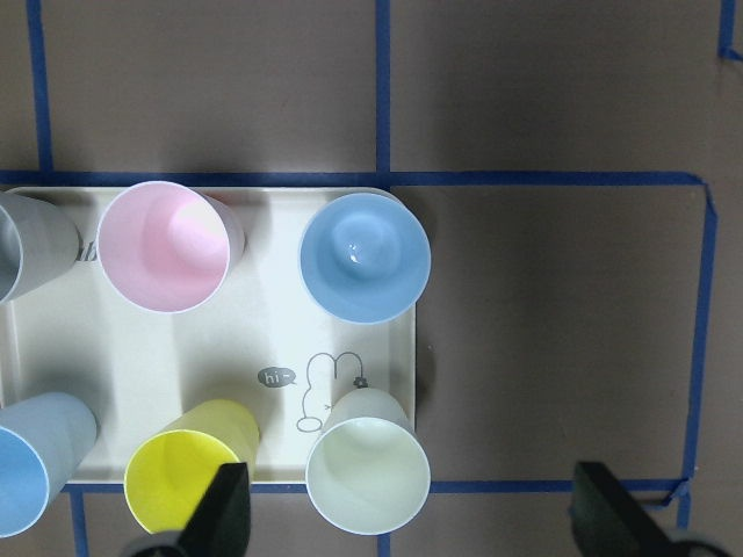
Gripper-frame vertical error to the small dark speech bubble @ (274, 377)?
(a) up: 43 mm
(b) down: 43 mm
b
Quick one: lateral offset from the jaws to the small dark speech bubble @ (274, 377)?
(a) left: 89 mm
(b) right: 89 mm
a
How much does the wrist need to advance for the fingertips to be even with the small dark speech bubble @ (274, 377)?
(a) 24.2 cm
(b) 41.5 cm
a
